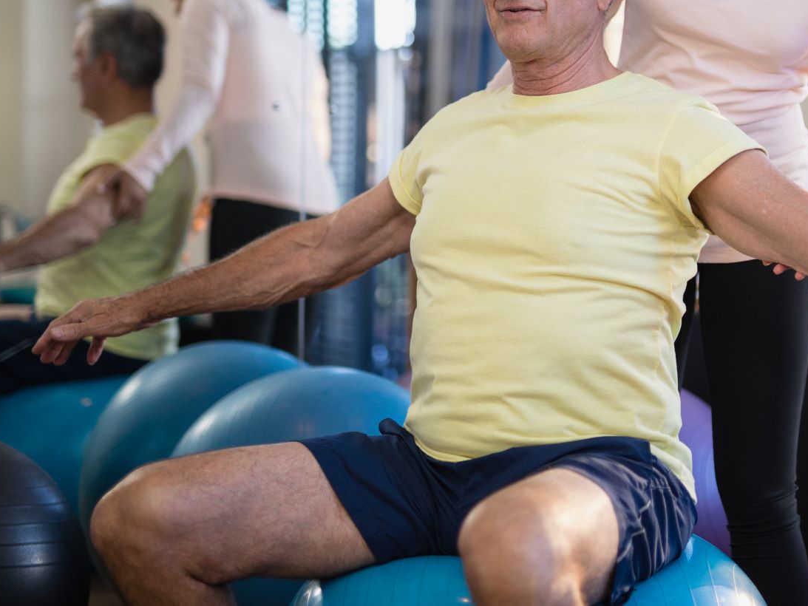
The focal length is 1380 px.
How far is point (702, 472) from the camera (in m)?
2.336
